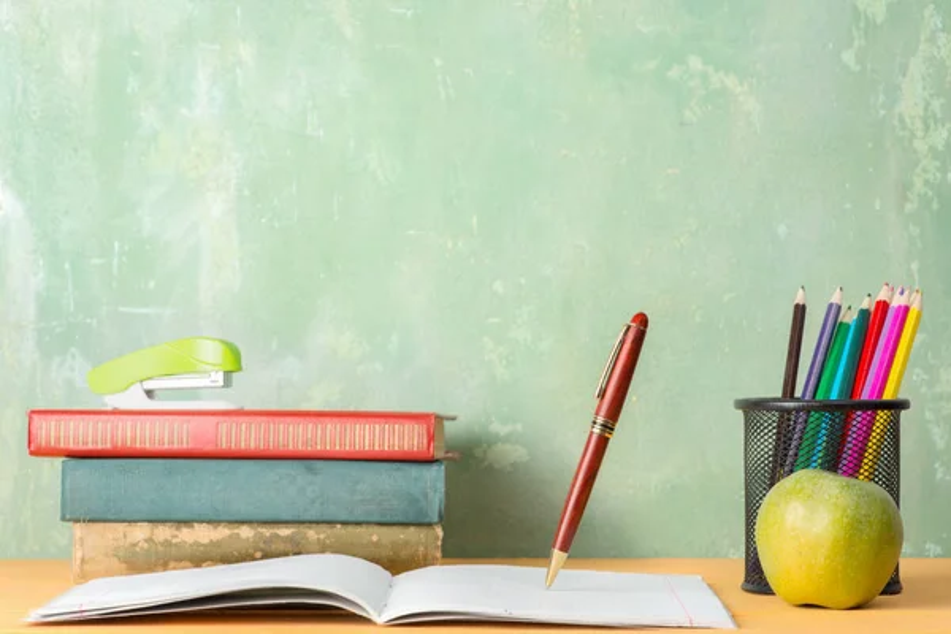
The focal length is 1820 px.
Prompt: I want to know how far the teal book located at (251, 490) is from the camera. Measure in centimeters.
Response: 94.4 cm

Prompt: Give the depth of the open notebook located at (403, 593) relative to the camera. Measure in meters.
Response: 0.845 m

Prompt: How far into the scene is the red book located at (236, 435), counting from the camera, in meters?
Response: 0.947 m

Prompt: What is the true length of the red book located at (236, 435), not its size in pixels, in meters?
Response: 0.216 m

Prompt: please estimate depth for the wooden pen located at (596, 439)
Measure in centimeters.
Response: 88.7 cm

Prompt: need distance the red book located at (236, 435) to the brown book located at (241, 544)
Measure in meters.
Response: 0.056 m

